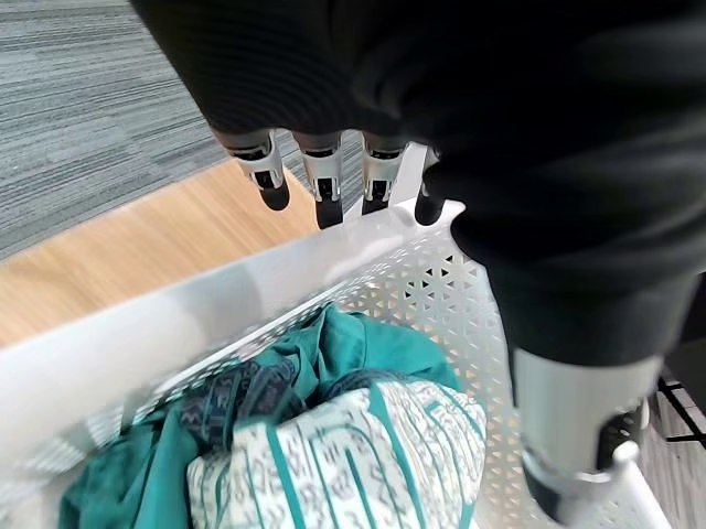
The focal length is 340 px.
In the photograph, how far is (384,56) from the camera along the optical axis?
0.169 feet

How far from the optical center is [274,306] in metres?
0.12

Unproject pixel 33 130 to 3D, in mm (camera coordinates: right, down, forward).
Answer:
(-546, -260, 568)

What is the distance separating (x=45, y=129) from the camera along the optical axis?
579 mm

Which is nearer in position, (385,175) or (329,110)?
(329,110)

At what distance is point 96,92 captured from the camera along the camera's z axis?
0.67 meters

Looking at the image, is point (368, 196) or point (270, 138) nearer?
point (270, 138)

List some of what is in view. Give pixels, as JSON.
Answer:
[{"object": "teal garment", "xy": [363, 442]}]

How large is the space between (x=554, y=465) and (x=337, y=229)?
109 millimetres

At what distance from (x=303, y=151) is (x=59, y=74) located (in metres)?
0.83

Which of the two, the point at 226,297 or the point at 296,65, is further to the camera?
the point at 226,297

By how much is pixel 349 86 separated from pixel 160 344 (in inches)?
3.59

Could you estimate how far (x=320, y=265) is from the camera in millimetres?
139

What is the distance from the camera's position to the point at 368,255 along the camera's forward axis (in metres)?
0.15

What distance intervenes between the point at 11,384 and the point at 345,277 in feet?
0.35

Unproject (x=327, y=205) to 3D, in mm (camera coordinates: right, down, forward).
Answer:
(-15, -37, 159)

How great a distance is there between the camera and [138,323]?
0.322 feet

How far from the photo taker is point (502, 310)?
2.31 inches
